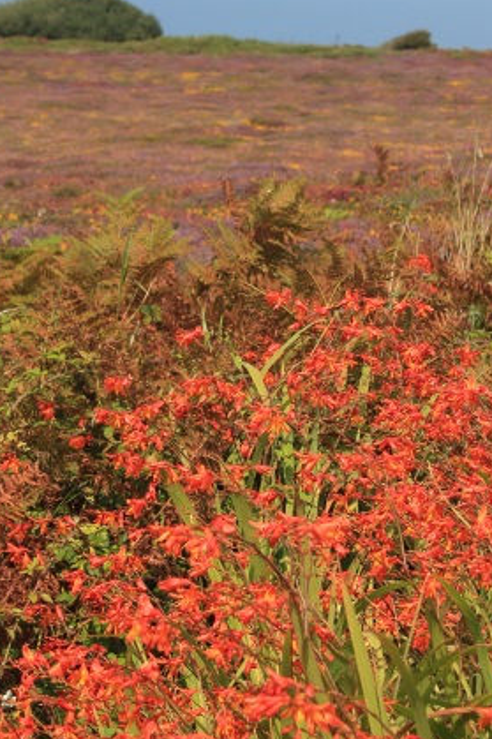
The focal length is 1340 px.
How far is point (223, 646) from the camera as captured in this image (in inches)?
112

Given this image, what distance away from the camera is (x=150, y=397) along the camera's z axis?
197 inches

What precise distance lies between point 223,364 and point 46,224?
26.2 feet

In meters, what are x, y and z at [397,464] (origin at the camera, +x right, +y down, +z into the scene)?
(0.43, 0.27, 3.85)

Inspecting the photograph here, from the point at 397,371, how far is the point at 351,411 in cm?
23

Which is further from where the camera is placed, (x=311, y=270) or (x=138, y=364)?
(x=311, y=270)

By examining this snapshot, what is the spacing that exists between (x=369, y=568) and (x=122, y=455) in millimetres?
926

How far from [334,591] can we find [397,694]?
0.31 metres

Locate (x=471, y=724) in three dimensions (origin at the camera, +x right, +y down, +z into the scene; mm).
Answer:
(500, 787, 3074)

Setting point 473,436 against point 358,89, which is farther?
point 358,89

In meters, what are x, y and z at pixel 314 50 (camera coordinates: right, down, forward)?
(2.19, -10.12, 42.36)

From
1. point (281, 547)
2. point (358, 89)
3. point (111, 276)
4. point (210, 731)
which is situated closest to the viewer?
point (210, 731)

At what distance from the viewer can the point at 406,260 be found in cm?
788

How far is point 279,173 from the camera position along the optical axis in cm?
1682

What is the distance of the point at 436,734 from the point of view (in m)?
2.99

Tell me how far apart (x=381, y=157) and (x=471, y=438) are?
27.6ft

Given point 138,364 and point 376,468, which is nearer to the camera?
point 376,468

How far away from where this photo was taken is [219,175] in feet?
55.3

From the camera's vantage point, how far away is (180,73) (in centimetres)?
3562

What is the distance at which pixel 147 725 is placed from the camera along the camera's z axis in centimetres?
248

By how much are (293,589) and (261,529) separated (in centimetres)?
15

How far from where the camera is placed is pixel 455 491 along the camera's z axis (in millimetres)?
3678

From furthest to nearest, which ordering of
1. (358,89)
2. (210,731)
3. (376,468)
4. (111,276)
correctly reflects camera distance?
1. (358,89)
2. (111,276)
3. (376,468)
4. (210,731)
